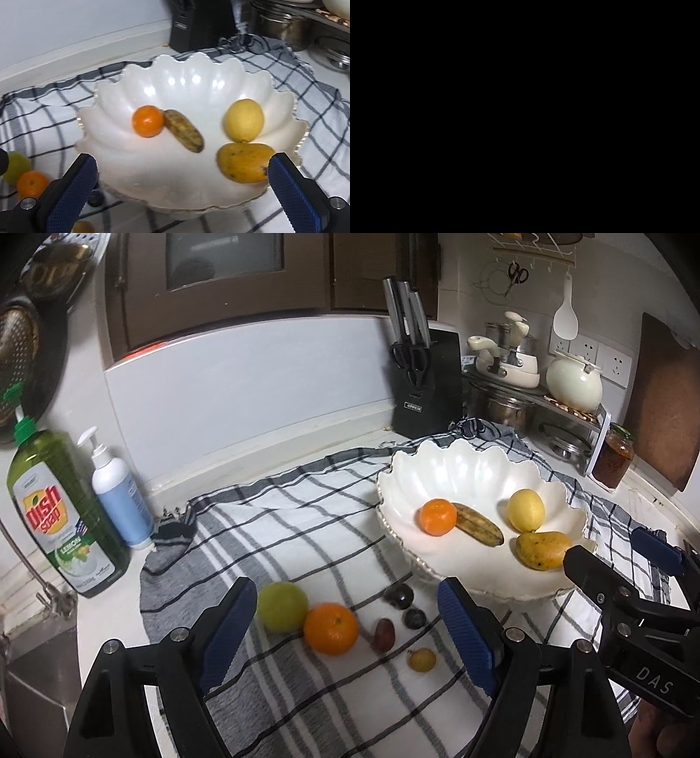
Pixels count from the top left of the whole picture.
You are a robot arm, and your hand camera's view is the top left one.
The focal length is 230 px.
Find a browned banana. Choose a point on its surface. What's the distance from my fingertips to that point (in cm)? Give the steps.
Where the fingertips would meet: at (183, 153), depth ≈ 12.9 cm
Browned banana: at (183, 130), depth ≈ 29.4 cm
Forward = object depth - fingertip depth = 29.4 - 12.9 = 16.5 cm
Right of the fingertips ≈ 0.1 cm
Down from the fingertips ≈ 1.5 cm
Distance = sqrt(forward^2 + right^2 + down^2) = sqrt(16.5^2 + 0.1^2 + 1.5^2) = 16.6 cm
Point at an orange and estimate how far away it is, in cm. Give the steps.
Pixel: (147, 121)
Opposite edges: (131, 121), (164, 121)
Span in pixels = 164 - 131 = 33 px
Real span ≈ 4.7 cm
Depth = focal length * real span / span in pixels = 230 * 4.7 / 33 = 32.8 cm
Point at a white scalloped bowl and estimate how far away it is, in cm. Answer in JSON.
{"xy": [197, 91], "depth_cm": 38.5}
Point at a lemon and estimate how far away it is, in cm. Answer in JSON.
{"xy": [243, 120], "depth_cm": 28.1}
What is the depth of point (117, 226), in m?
0.21
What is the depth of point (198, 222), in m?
0.22
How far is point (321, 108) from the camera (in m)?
0.36
